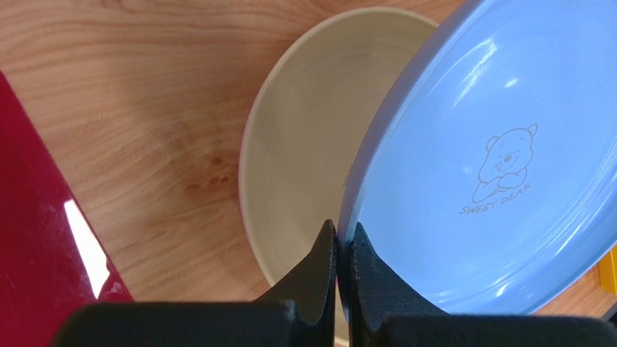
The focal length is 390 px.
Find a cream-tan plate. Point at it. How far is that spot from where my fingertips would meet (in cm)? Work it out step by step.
Where the fingertips would meet: at (344, 230), depth ~ 14.9 cm
Cream-tan plate: at (317, 132), depth ~ 23.9 cm
Ahead = object depth - fingertip depth = 23.9 - 14.9 = 9.0 cm
Right of the fingertips ~ -1.7 cm
Down from the fingertips ~ -4.9 cm
Distance = sqrt(ahead**2 + right**2 + down**2) = sqrt(9.0**2 + (-1.7)**2 + (-4.9)**2) = 10.4 cm
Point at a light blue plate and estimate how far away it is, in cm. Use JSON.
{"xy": [534, 123], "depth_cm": 16.2}
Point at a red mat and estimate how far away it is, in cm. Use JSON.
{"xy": [9, 232], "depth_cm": 17.4}
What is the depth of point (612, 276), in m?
0.382
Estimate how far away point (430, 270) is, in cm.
17.5
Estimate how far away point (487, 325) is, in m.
0.033
